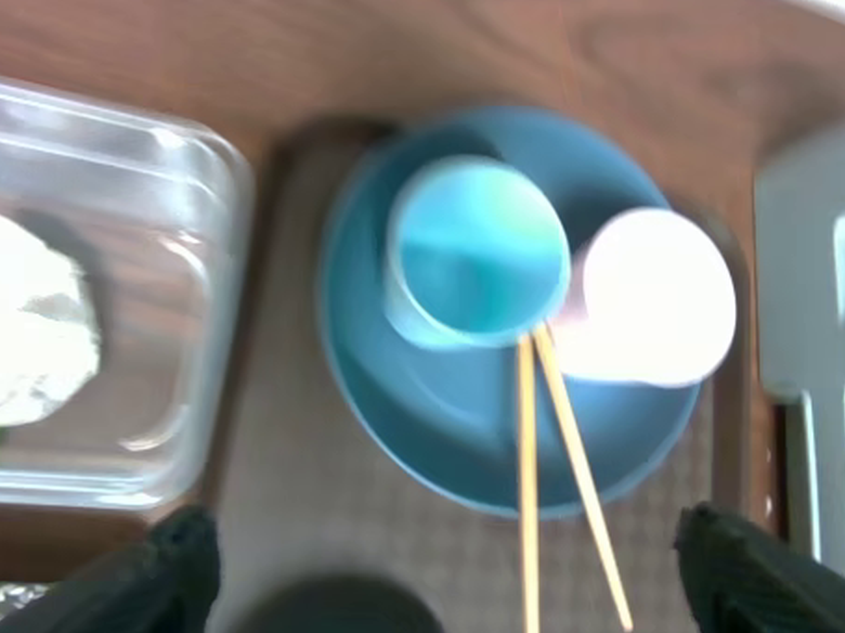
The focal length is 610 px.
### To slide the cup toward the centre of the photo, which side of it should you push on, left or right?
right

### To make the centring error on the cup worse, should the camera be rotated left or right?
left

